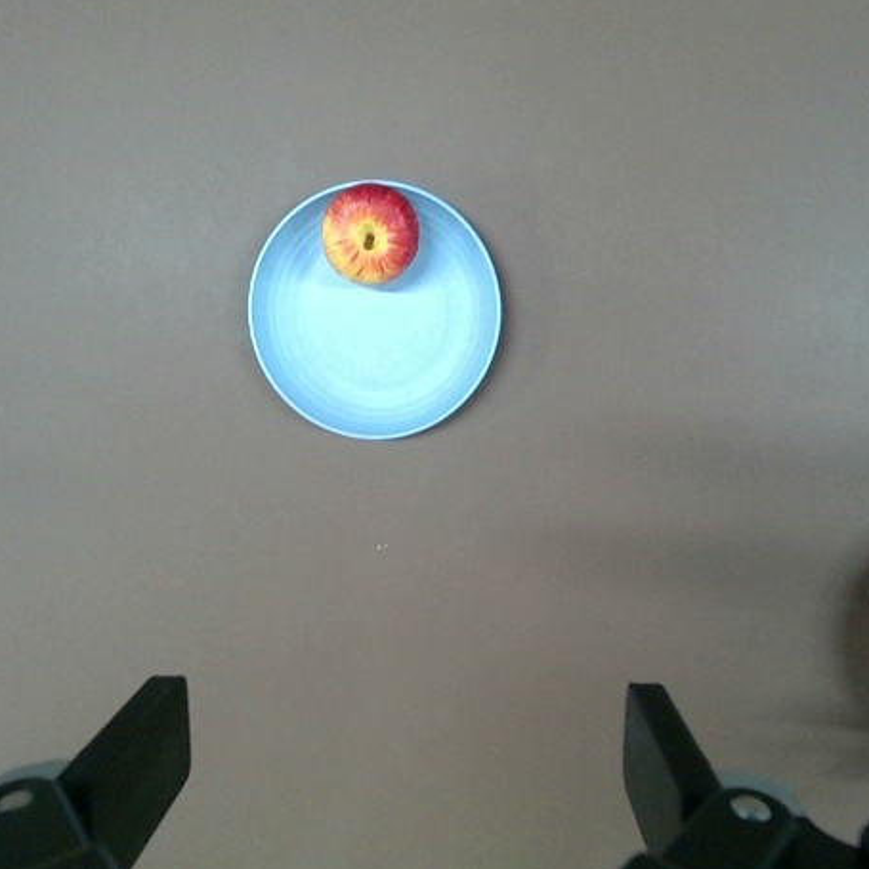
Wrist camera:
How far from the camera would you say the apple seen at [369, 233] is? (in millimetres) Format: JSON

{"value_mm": 533}

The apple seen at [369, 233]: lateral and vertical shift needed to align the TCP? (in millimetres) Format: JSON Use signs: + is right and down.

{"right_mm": -52, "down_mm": -182}

